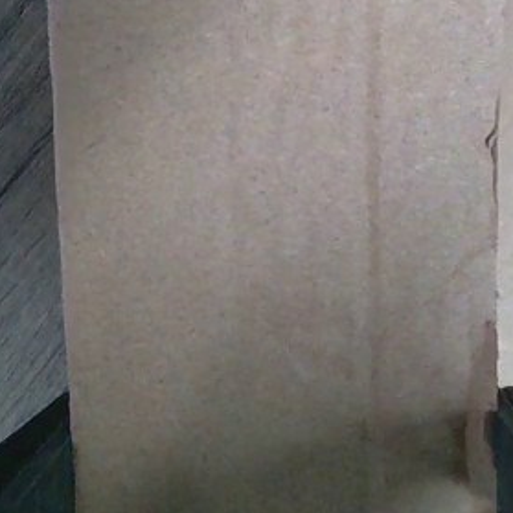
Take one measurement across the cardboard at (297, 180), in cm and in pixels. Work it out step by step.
Actual size: about 4.5 cm
Edges: (57, 180), (491, 180)
Size in the image = 491 - 57 = 434 px
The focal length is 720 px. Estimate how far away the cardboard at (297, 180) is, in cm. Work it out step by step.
Distance from the camera = focal length * actual size / size in the image = 720 * 4.5 / 434 = 7.5 cm
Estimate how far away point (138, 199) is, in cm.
7.3
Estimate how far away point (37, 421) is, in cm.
7.9
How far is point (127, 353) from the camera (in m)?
0.074
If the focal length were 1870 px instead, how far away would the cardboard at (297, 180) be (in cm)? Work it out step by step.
Distance from the camera = focal length * actual size / size in the image = 1870 * 4.5 / 434 = 19.4 cm
